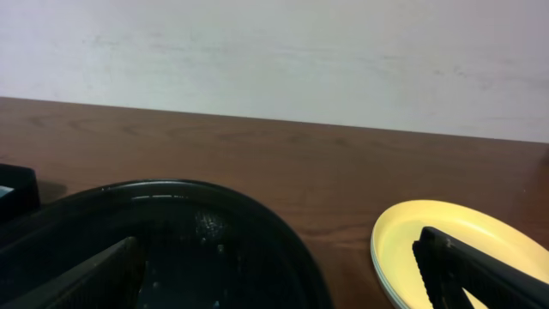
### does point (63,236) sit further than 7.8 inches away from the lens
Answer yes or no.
yes

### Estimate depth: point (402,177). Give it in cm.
45.1 centimetres

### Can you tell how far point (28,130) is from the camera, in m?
0.513 metres

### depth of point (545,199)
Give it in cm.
42.4 centimetres

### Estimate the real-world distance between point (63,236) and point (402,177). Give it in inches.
18.4 inches

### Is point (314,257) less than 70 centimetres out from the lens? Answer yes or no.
yes

